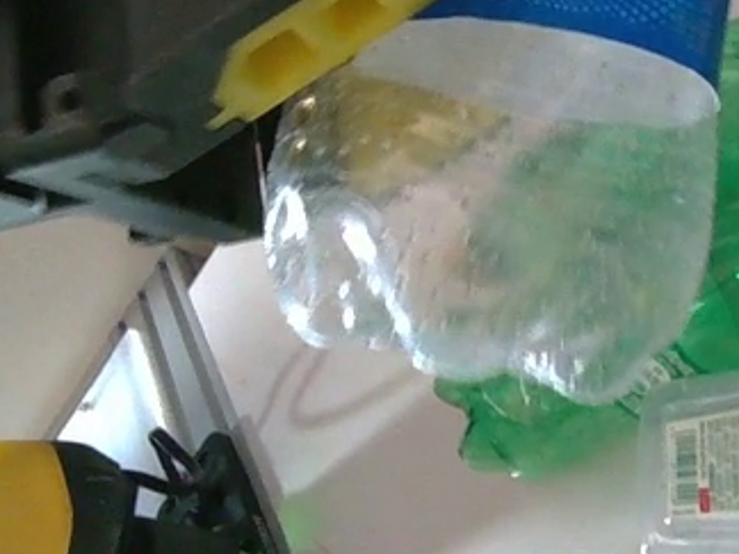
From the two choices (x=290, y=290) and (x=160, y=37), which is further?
(x=290, y=290)

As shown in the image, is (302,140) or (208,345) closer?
(302,140)

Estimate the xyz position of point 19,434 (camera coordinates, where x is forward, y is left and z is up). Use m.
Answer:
(0.752, 0.269, -0.119)

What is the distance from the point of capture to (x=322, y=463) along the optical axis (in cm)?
47.1

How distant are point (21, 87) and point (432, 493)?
316 mm

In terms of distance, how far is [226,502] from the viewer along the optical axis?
1.666 ft

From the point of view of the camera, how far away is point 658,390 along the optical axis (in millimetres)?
264

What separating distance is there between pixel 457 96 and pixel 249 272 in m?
0.499

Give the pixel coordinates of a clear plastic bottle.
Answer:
(543, 78)

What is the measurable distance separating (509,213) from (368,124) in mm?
22

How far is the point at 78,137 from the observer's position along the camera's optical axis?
11.1 centimetres

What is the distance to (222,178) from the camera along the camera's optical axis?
16.1cm

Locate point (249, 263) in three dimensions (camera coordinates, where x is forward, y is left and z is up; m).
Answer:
(0.610, 0.077, 0.011)

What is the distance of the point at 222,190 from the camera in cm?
16.1

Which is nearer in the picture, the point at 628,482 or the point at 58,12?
the point at 58,12

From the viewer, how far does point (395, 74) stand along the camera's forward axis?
0.381 feet

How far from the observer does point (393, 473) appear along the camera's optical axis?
425mm

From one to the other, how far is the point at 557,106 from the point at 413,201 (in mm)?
22
